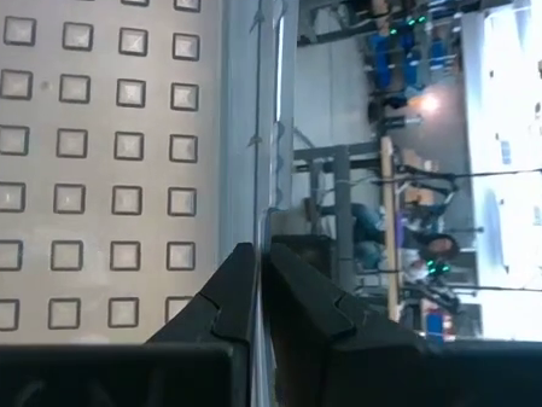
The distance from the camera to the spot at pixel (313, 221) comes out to 2956 mm.
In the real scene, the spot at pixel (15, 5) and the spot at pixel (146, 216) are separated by 84 mm, point to point.
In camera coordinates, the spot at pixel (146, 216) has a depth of 123 mm.
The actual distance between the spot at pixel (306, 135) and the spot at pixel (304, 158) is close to 555 mm.
